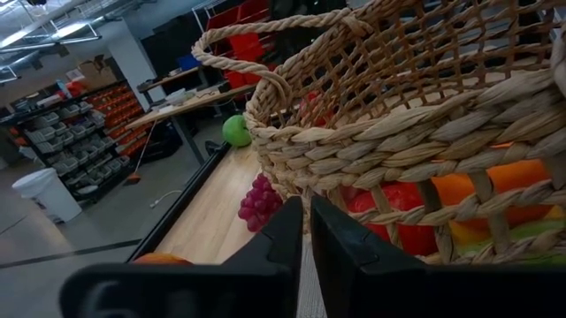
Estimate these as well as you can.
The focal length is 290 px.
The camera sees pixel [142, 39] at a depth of 5060 millimetres.
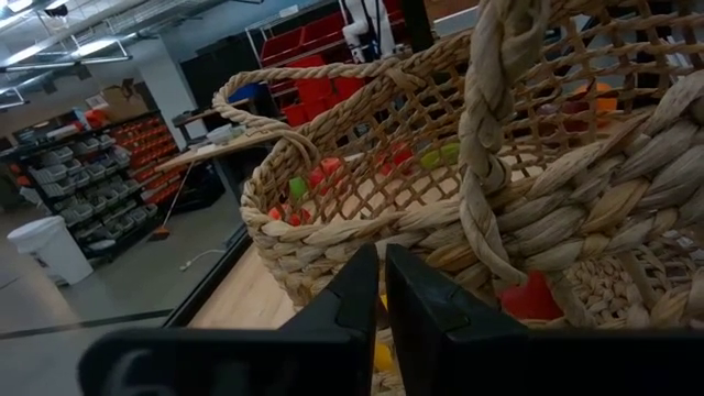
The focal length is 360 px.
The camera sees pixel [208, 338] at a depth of 33 millimetres.
